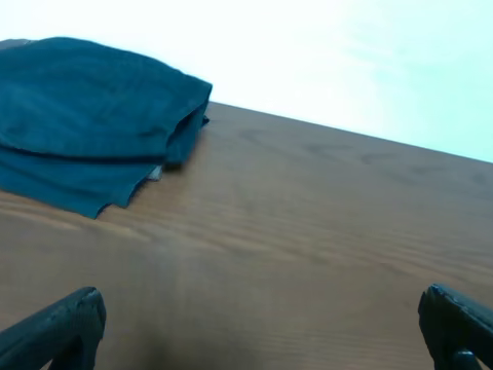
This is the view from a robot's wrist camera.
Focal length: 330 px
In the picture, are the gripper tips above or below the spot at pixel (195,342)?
above
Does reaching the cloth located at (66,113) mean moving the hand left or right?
left
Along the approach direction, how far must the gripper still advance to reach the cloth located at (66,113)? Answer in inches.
10.9
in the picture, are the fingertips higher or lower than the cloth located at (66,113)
lower
